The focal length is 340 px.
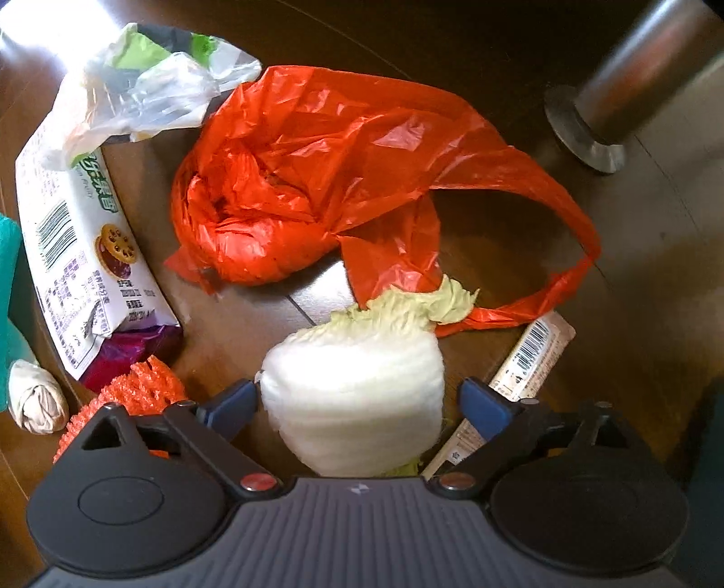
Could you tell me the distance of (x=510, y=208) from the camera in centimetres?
15.9

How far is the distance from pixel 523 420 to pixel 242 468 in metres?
0.075

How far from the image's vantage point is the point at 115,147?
0.153m

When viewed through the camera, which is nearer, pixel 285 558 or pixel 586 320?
pixel 285 558

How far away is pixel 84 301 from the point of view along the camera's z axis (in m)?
0.107

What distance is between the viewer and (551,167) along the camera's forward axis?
0.165m

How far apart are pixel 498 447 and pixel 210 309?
0.424 feet

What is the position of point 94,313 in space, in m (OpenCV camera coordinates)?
(-0.101, 0.001, 0.107)

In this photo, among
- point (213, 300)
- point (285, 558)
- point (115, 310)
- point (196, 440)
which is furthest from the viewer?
point (213, 300)

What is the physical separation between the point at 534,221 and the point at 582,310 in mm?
56

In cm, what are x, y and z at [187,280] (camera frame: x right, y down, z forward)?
(-7.7, -1.5, 14.7)

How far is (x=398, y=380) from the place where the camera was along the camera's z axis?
0.124m

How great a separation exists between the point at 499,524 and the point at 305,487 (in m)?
0.038

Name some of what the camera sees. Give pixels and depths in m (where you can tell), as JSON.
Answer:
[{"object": "printed carton", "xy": [77, 253], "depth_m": 0.110}, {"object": "red plastic bag", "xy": [308, 190]}, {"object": "barcoded wrapper", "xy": [530, 362], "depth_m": 0.146}, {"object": "orange foam net", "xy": [136, 389]}, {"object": "metal leg", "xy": [634, 86]}]

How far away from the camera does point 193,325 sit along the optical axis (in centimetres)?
14.7

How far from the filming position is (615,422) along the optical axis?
74 mm

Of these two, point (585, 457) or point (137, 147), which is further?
point (137, 147)

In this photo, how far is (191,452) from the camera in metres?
0.073
